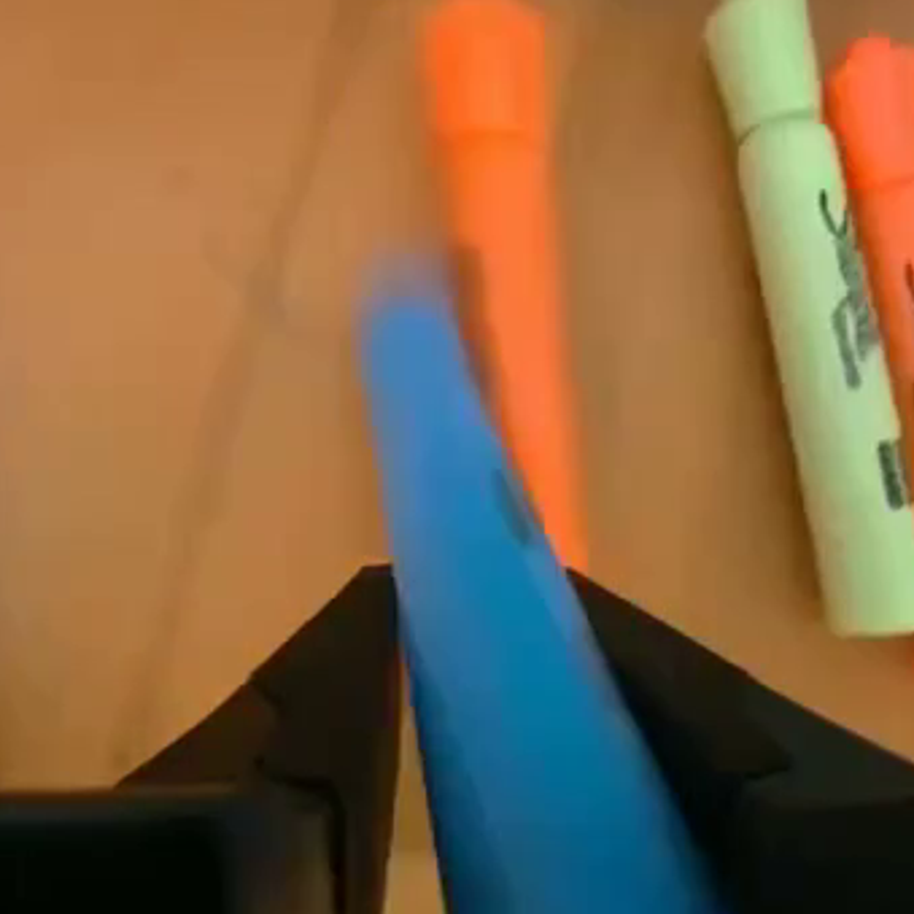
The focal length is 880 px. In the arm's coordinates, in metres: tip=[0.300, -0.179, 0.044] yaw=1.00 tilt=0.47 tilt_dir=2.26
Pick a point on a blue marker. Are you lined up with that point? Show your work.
Blue marker: pixel (508, 680)
Going straight down, the gripper lands at: (460, 597)
Error right in the picture ≈ -0.005 m (measured parallel to the ground, though from here the point appears right of the landing spot)
Error up in the picture ≈ -0.004 m
Picture right, in the arm's axes = (cos(yaw), sin(yaw)) = (cos(1.00), sin(1.00)) = (0.540, 0.841)
Picture up, in the arm's axes = (-sin(yaw), cos(yaw)) = (-0.841, 0.540)
Move = error right · picture right + error up · picture up = -0.005 · (0.540, 0.841) + (-0.004) · (-0.841, 0.540) = (0.001, -0.006) m
New position = tip + move = (0.300, -0.179) + (0.001, -0.006) = (0.301, -0.185) m
Distance to move = √(0.001² + (-0.006)²) = 0.006 m
Lined up (within 0.02 m)? 0.006 < 0.02, so yes
